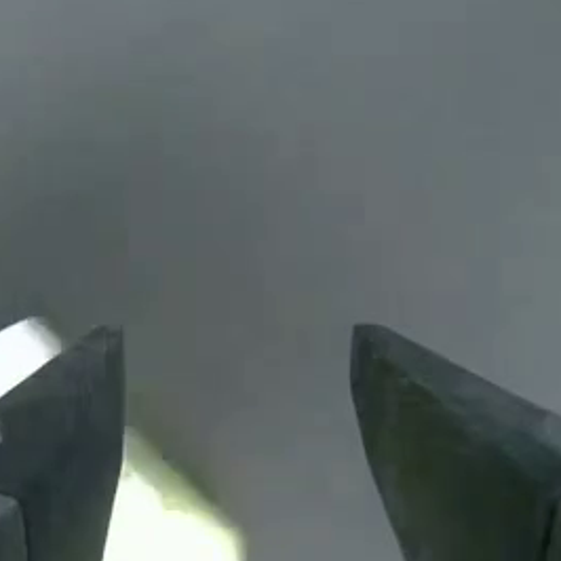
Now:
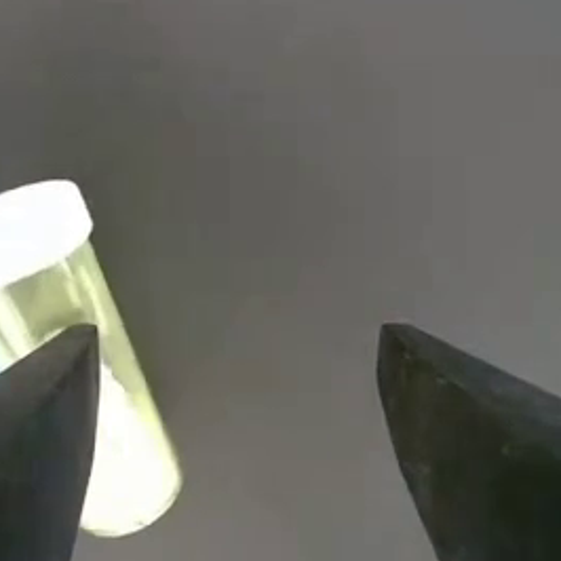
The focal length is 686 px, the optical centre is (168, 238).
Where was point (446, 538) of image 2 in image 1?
on the gripper
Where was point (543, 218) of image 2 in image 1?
[486, 292]
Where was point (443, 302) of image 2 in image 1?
hidden
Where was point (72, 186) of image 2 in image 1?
hidden
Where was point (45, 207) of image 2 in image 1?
hidden
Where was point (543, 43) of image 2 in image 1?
[413, 146]
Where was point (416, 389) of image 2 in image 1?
on the gripper
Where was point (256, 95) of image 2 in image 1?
[169, 291]
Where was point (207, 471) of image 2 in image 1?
out of view
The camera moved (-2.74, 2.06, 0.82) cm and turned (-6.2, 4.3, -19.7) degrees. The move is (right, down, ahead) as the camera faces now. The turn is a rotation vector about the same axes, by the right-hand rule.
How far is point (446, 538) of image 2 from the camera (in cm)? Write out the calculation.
In image 1: it moves with the camera, so can't triangulate
Estimated depth ≈ 8.4 cm
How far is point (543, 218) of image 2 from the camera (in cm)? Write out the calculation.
In image 1: (486, 292)
Lens distortion: small
Without the rotation = (486, 292) rotated by (6.2, -4.3, 19.7) degrees = (401, 310)
Shift in x = 401 − 543 = -142 px
Pixels from centre = 401 − 168 = 233 px
Depth = (focal length × move right − pixels from centre × move ahead) / shift = (686 × (-2.74) − 233 × 0.82) / (-142) = (-1879.64 − 191.06) / (-142) = -2070.7 / (-142) = 14.6 cm
